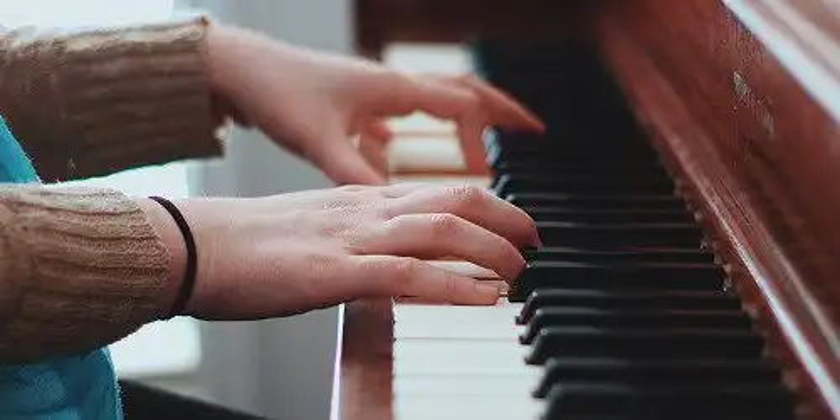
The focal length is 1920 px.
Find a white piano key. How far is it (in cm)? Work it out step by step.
Position in the image: (467, 385)
Opposite edges: (393, 387), (538, 382)
Size in the image = √((538 - 393)² + (387 - 382)²) = 145 px
True size ≈ 5.5 cm
Distance from the camera = focal length × true size / size in the image = 1920 × 5.5 / 145 = 72.8 cm
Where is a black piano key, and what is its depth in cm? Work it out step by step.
Position in the image: (656, 372)
Opposite edges: (543, 373), (778, 370)
Size in the image = √((778 - 543)² + (373 - 370)²) = 235 px
True size ≈ 8.7 cm
Distance from the camera = focal length × true size / size in the image = 1920 × 8.7 / 235 = 71.1 cm
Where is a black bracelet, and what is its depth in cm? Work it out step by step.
Position in the image: (189, 257)
Opposite edges: (168, 200), (182, 311)
Size in the image = √((182 - 168)² + (311 - 200)²) = 112 px
True size ≈ 4.4 cm
Distance from the camera = focal length × true size / size in the image = 1920 × 4.4 / 112 = 75.4 cm
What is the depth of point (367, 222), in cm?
78.4
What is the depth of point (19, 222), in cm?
72.4
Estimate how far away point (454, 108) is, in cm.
99.7
